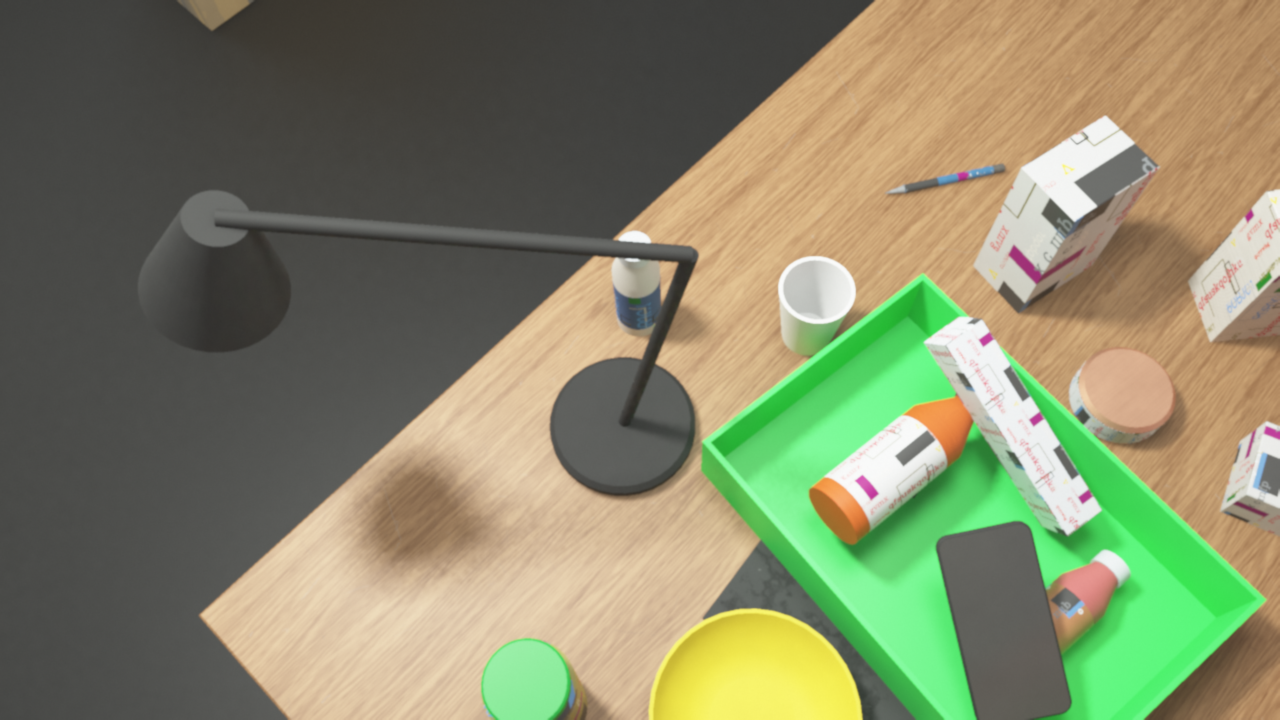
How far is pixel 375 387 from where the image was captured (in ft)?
6.24

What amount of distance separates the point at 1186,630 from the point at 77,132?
2.15m

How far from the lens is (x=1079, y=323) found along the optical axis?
1033 millimetres

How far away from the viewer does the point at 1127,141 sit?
920 mm

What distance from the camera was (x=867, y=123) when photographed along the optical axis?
1141 millimetres

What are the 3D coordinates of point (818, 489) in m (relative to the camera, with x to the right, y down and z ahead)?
(0.146, 0.106, 0.876)

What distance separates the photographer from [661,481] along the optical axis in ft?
3.17

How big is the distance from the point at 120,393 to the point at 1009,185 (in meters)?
1.56

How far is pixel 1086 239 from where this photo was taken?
3.153ft

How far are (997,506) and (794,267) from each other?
0.28 m

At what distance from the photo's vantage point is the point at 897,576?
933 millimetres

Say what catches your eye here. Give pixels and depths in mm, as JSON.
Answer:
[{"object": "phone", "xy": [1003, 623], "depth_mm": 845}, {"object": "cup", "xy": [814, 300], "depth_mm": 1024}]

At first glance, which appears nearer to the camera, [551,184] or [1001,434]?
[1001,434]

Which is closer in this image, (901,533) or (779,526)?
(779,526)

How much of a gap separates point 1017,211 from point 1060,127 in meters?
0.24

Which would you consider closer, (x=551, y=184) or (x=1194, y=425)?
(x=1194, y=425)

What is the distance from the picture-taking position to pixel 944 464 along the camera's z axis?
2.935ft

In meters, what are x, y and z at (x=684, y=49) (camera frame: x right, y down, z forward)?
(0.091, -0.637, 2.203)
